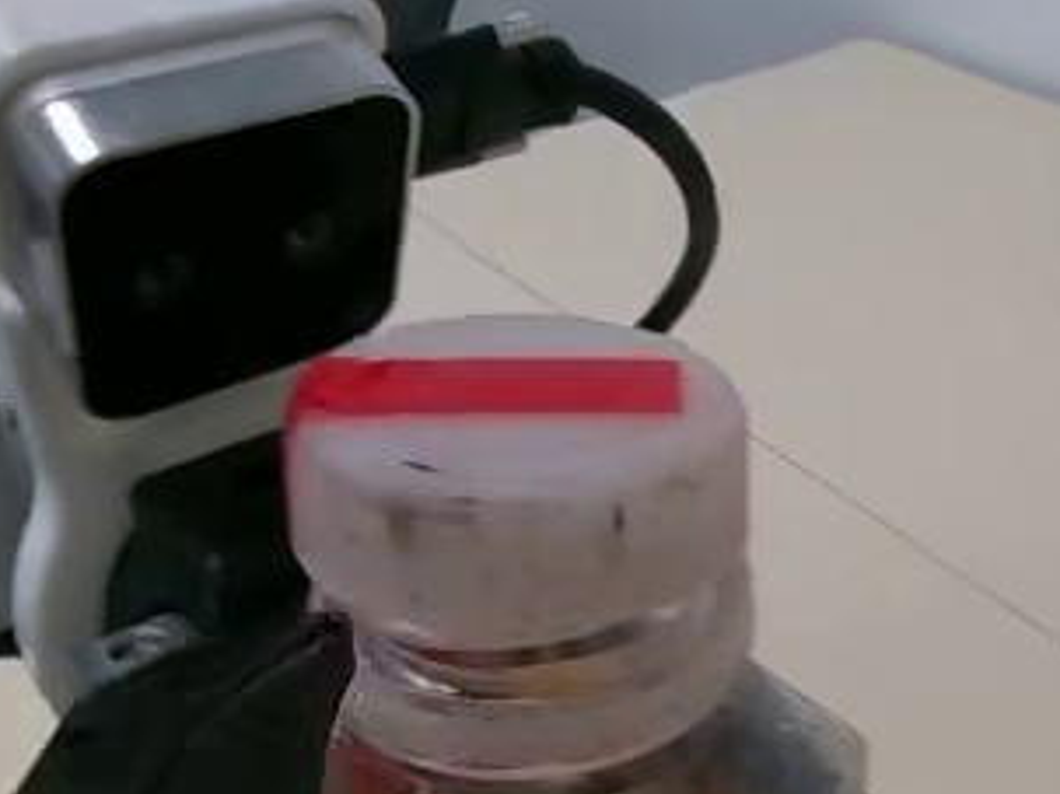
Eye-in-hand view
Prompt: Is the white cap's width under 49 millimetres?
1: Yes 2: No
Response: 1

Prompt: Depth of the white cap from the viewer?
1: 47 millimetres 2: 101 millimetres
Response: 2

